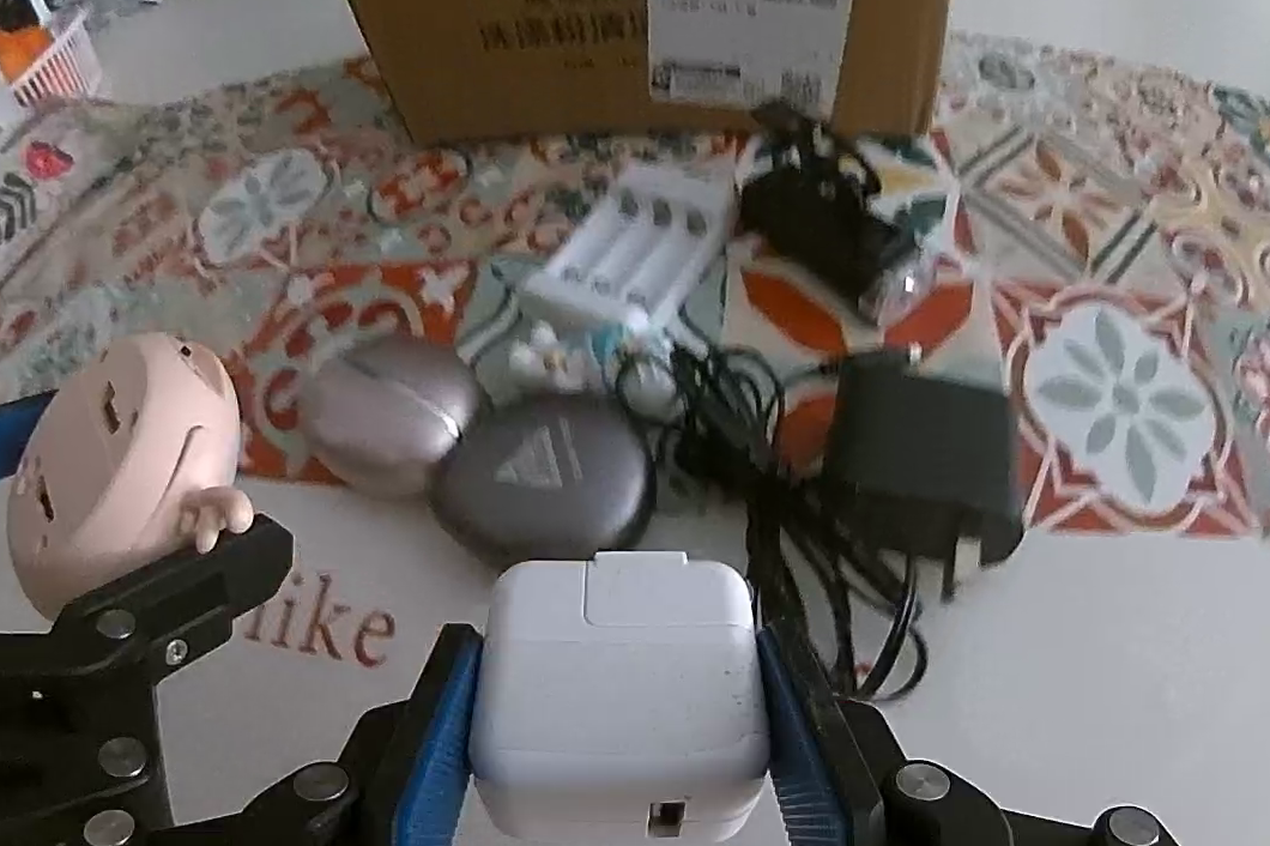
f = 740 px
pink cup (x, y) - not in frame
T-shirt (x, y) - T-shirt not found
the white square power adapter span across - 41 millimetres
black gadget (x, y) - column 818, row 216
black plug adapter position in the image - column 926, row 443
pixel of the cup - no cup in this image
